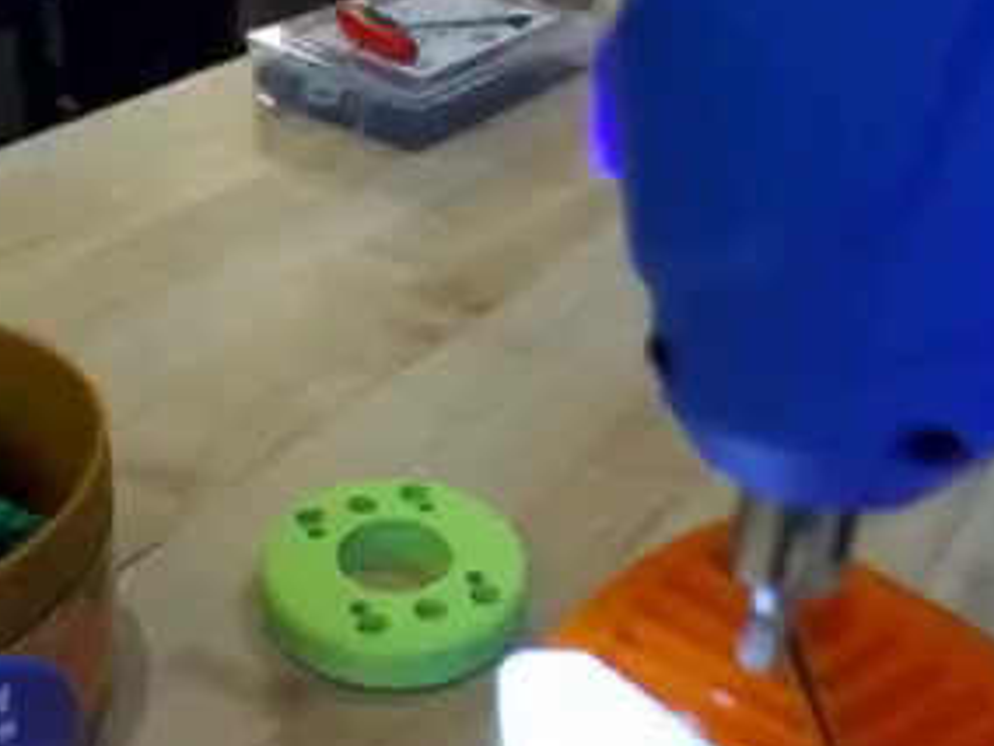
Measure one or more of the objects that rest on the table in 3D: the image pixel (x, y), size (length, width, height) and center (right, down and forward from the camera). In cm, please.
1. green ring: [365, 583], [8.4, 8.2, 1.9], [-3.4, 7.1, 41.2] cm

